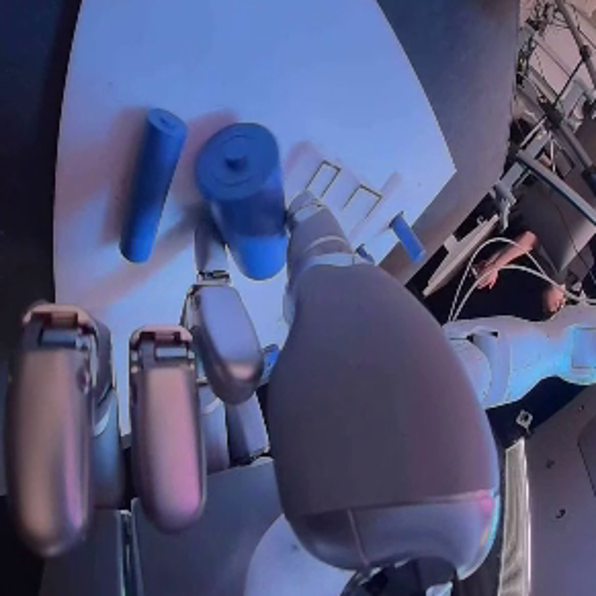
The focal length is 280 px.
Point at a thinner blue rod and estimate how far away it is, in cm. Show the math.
Pixel: (152, 181)
Endpoints: (135, 263), (169, 111)
Apparent size = √((169 - 135)² + (263 - 111)²) = 156 px
Physical size ≈ 5.0 cm
Depth = focal length × physical size / apparent size = 280 × 5.0 / 156 = 9.0 cm
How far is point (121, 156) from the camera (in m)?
0.087
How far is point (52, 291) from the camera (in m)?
0.108
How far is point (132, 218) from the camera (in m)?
0.094
